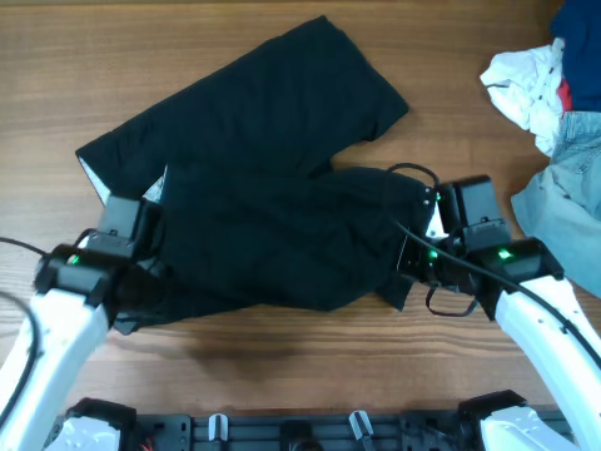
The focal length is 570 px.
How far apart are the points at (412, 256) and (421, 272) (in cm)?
2.3
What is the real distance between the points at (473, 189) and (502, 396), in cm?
27.9
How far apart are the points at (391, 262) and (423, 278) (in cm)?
4.7
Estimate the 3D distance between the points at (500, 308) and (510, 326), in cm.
1.8
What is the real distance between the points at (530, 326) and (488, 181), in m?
0.170
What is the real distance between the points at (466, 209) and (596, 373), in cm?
21.0
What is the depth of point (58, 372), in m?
0.476
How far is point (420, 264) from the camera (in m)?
0.719
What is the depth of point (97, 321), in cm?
51.9
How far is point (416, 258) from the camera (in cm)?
72.5
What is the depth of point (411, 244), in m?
0.727
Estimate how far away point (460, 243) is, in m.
0.656
